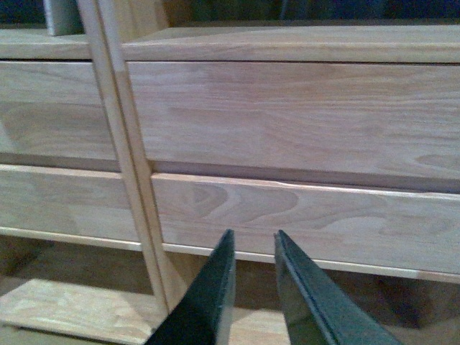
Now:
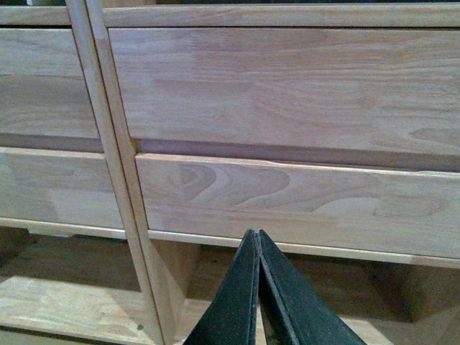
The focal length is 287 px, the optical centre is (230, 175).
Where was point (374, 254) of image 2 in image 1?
[381, 269]
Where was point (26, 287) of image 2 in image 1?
[44, 290]
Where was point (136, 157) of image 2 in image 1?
[152, 177]
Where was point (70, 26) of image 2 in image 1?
[91, 60]
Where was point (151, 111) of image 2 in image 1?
[166, 136]
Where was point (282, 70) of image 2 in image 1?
[291, 100]
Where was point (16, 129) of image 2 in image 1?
[39, 150]
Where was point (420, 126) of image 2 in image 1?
[425, 152]
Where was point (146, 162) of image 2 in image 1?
[161, 182]
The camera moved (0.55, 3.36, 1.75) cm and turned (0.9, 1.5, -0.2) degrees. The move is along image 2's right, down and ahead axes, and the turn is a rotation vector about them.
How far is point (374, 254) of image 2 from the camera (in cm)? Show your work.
Same point in image 1: (381, 269)
Lens distortion: small
Without the rotation = (381, 269) rotated by (-0.9, -1.5, 0.2) degrees = (372, 273)
Parallax in y = 273 - 254 = 19 px
Pixels from centre = 273 - 175 = 98 px
Depth = (focal length * move down - pixels from centre * move ahead) / parallax = (287 * 3.36 - 98 * 1.75) / 19 = (964.32 - 171.5) / 19 = 792.82 / 19 = 41.7 cm
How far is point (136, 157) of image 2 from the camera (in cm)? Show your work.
Same point in image 1: (152, 177)
Lens distortion: small
Without the rotation = (152, 177) rotated by (-0.9, -1.5, 0.2) degrees = (144, 181)
Parallax in y = 181 - 157 = 24 px
Pixels from centre = 181 - 175 = 6 px
Depth = (focal length * move down - pixels from centre * move ahead) / parallax = (287 * 3.36 - 6 * 1.75) / 24 = (964.32 - 10.5) / 24 = 953.82 / 24 = 39.7 cm
